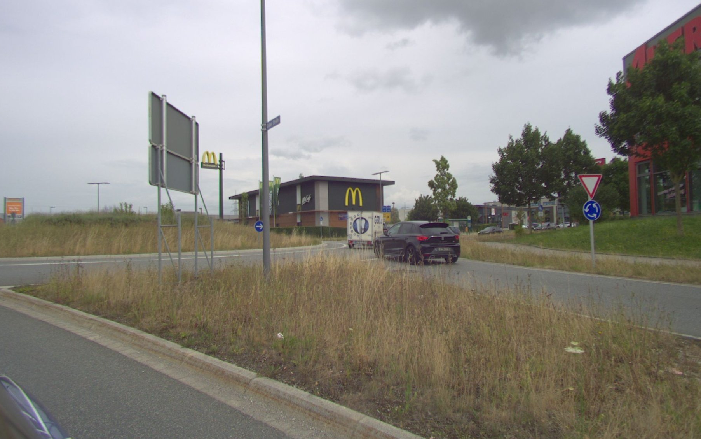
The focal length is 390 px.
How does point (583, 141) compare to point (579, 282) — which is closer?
point (579, 282)

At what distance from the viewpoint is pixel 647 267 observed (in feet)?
37.5

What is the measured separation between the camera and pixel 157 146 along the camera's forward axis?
6.87m

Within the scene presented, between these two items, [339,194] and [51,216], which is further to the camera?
[339,194]

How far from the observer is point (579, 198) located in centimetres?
2795

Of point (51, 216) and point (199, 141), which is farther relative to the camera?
point (51, 216)

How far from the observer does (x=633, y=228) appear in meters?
19.5

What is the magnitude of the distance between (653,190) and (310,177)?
1708 inches

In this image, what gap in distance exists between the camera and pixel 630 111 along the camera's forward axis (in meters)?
16.9

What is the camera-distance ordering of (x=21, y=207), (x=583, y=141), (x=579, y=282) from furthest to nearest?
(x=21, y=207) → (x=583, y=141) → (x=579, y=282)

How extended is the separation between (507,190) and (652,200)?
9271 mm

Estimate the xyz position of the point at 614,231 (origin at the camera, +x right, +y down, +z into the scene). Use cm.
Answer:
(1312, 56, 1971)

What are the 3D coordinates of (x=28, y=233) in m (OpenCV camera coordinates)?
(-15.82, 0.68, 18.56)

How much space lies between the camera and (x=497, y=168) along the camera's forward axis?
30245mm

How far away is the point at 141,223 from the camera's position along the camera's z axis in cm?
2230

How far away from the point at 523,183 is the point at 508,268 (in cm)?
1990

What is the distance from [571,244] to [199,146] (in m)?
18.3

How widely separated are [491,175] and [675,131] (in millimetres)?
15734

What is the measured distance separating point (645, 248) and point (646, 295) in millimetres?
10619

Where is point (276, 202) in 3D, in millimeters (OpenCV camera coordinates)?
(-12604, -2748, 64890)

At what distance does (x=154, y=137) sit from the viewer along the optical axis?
6.76 metres

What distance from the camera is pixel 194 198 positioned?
27.3 ft

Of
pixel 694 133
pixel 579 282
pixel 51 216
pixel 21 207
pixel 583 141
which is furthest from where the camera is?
pixel 21 207
